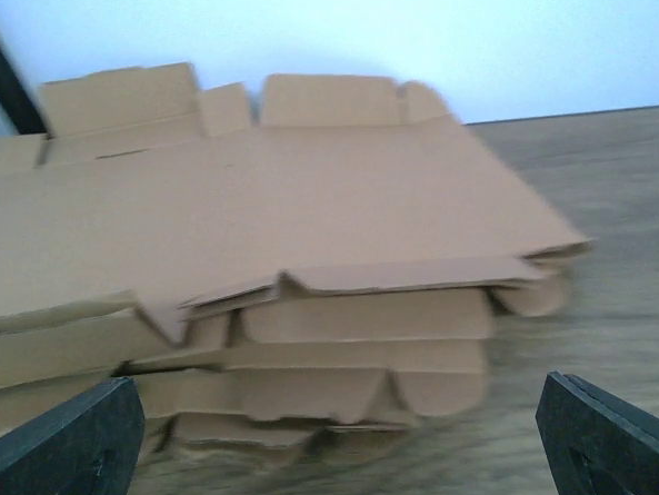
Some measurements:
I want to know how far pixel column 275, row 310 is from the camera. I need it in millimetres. I'd estimate 280 mm.
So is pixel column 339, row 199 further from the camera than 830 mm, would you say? No
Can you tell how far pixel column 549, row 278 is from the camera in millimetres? Maybe 312 mm.
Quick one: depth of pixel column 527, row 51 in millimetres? The camera is 504 mm from pixel column 527, row 51.
